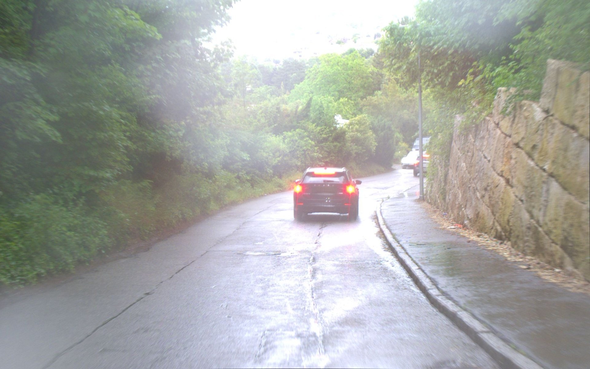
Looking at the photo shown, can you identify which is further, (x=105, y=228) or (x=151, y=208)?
(x=151, y=208)

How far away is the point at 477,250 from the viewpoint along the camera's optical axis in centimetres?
1639

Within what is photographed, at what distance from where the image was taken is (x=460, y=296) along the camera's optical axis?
11.6 m

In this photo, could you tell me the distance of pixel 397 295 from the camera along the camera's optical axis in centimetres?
1263

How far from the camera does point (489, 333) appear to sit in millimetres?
8933

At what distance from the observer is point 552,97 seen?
646 inches

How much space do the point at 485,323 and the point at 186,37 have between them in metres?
18.6

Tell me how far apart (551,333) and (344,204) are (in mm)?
19053

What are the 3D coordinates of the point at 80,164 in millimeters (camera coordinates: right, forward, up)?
(-3492, 17273, 270)

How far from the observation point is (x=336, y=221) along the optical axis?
28.4 meters

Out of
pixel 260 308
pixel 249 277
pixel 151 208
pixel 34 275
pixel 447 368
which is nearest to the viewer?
pixel 447 368

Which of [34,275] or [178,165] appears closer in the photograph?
[34,275]

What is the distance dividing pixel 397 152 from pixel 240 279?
64.3m

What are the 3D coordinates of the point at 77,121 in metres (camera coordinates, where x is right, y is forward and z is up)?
(-3.58, 17.48, 0.99)

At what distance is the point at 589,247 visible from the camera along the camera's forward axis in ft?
38.7

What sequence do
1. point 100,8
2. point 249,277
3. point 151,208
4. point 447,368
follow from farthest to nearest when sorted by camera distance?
point 151,208 > point 100,8 > point 249,277 > point 447,368

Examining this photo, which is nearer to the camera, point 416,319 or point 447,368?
point 447,368

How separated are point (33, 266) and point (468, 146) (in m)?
14.8

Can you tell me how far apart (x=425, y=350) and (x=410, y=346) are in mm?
138

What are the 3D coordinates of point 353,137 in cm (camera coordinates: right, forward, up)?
(360, 6289, 257)

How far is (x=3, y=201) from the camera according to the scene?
14.1m

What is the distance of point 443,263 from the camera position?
1493 cm

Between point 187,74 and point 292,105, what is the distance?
1445 inches
